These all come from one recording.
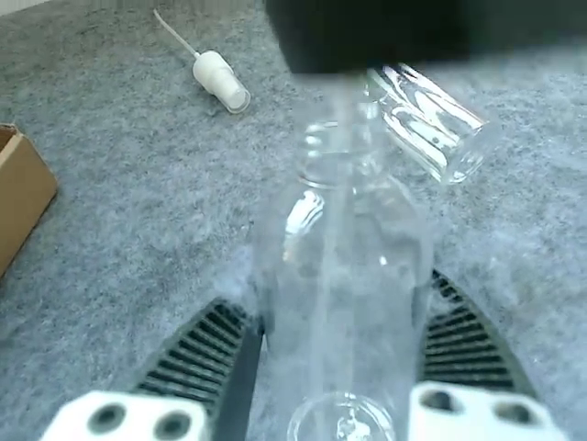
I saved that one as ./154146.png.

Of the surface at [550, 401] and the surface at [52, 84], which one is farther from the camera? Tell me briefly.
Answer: The surface at [52, 84], by depth.
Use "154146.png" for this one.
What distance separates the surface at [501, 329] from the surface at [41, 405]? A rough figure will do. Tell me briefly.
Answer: About 20 centimetres, straight-line.
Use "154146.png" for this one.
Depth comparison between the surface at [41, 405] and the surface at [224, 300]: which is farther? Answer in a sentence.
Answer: That would be the surface at [41, 405].
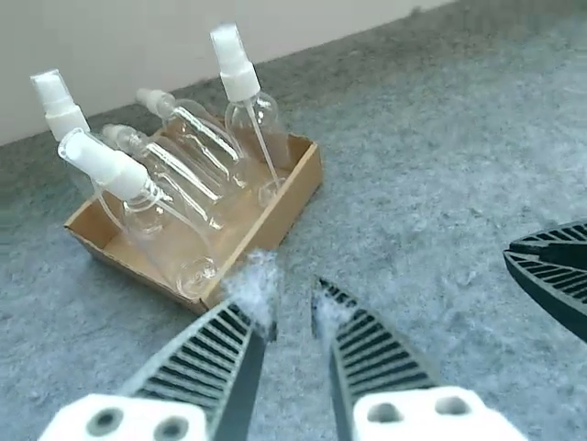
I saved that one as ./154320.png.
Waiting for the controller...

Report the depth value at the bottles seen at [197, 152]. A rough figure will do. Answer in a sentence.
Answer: That's 35 centimetres.
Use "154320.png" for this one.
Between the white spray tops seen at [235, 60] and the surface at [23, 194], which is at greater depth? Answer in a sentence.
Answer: The surface at [23, 194] is deeper.
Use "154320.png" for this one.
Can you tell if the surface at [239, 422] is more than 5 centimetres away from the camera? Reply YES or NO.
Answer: YES.
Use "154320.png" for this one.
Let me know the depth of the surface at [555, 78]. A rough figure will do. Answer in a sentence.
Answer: That's 38 centimetres.
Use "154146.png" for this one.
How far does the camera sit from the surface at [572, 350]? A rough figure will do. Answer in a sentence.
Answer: I'd estimate 18 centimetres.
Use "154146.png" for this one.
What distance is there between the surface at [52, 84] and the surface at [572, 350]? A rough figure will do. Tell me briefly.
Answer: Best guess: 35 centimetres.
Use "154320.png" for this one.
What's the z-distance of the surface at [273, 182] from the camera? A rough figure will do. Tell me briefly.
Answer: Close to 36 centimetres.
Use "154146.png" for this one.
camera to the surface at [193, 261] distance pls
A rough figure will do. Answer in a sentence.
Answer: I'd say 21 centimetres.
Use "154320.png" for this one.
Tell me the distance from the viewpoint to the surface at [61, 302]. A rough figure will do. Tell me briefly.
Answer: 34 centimetres.
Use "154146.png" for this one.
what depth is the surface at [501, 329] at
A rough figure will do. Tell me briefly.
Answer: Roughly 19 centimetres.
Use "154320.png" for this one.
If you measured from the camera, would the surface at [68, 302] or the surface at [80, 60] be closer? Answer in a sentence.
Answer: That's the surface at [68, 302].
